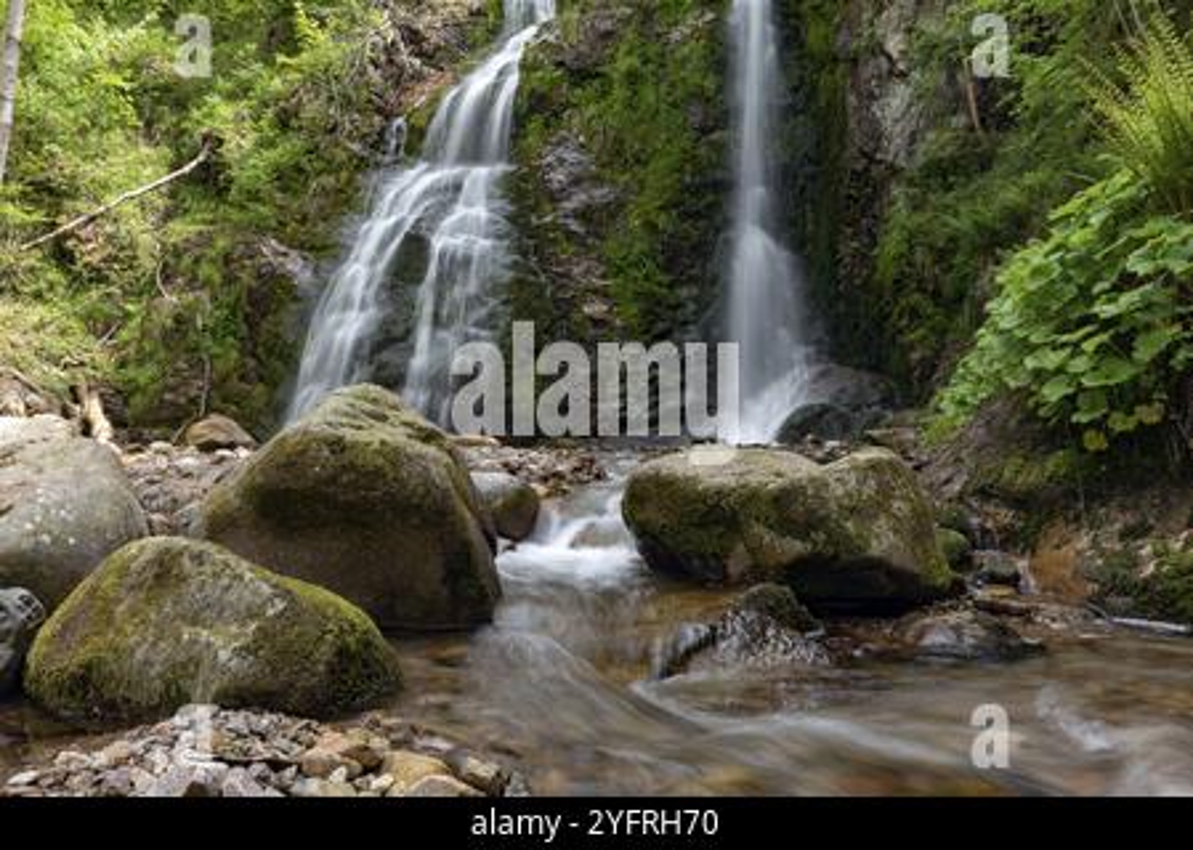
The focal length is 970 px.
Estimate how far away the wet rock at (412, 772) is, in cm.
295.7
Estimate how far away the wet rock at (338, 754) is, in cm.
297.9
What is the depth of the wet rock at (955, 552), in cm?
564.1
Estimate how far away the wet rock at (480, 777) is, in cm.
299.0
